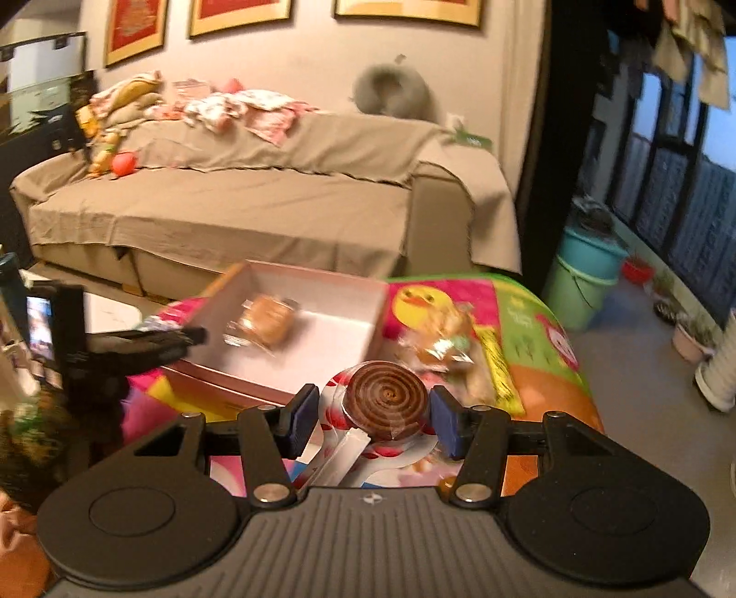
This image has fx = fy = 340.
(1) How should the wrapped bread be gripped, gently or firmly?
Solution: gently
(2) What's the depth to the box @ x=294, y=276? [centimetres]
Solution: 43.9cm.
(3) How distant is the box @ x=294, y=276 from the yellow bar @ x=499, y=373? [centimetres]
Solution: 28.3cm.
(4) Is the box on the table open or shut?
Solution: open
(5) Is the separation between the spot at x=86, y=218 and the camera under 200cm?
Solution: Yes.
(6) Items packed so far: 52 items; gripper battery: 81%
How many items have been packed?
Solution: 52 items
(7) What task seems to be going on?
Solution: packing snacks into a box
